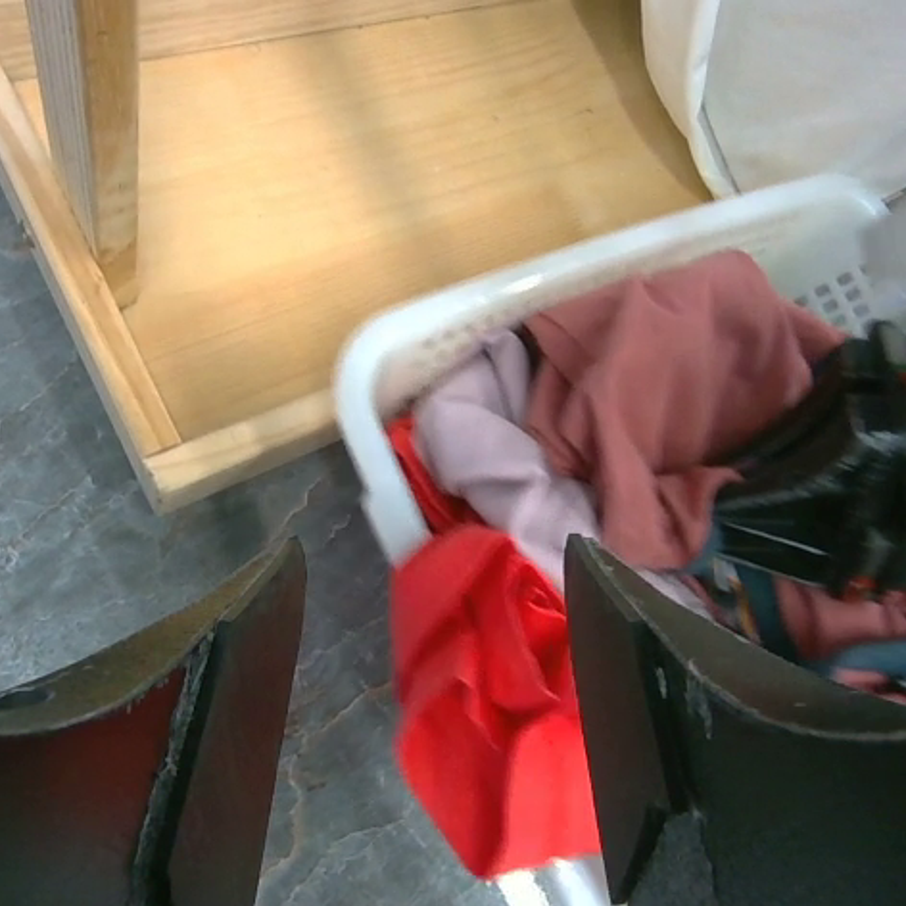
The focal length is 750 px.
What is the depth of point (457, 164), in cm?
44.3
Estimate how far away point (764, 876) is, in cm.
6.3
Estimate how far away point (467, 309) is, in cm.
29.6
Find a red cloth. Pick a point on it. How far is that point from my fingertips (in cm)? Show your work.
Where the fingertips would meet: pixel (432, 557), depth: about 14.9 cm
Red cloth: pixel (492, 757), depth: about 22.9 cm
Ahead = object depth - fingertip depth = 22.9 - 14.9 = 8.0 cm
Right of the fingertips: about 1.7 cm
Down from the fingertips: about 7.1 cm
Total distance = sqrt(ahead^2 + right^2 + down^2) = sqrt(8.0^2 + 1.7^2 + 7.1^2) = 10.8 cm
